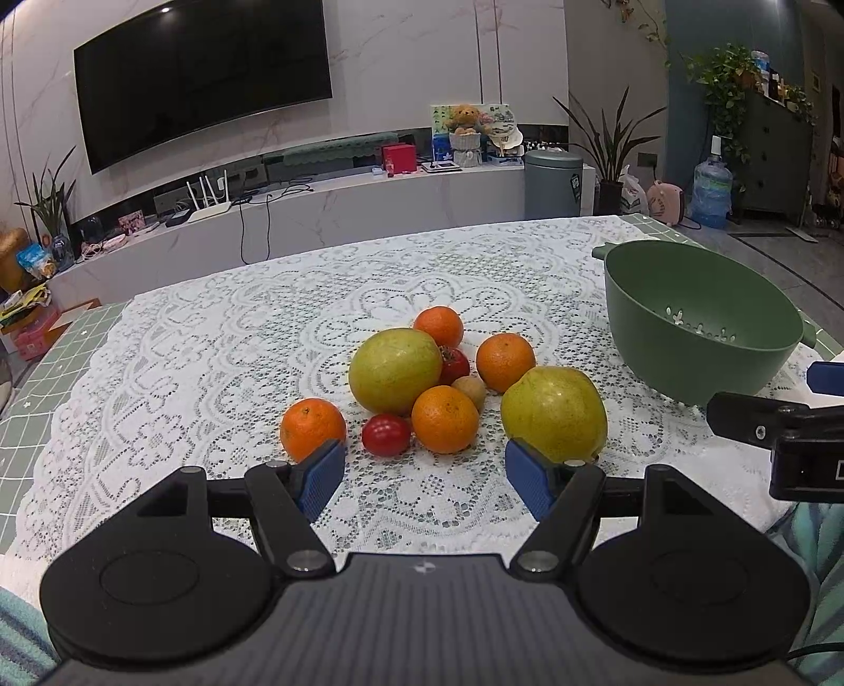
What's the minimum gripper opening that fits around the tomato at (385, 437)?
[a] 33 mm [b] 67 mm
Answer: a
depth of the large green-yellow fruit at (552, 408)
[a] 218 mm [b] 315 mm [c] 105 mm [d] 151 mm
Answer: a
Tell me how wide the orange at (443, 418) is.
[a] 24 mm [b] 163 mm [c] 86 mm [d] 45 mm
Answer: d
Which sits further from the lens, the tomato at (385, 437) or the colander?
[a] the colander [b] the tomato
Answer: a
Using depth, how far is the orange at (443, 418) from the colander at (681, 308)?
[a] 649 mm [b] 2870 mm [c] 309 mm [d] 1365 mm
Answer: c
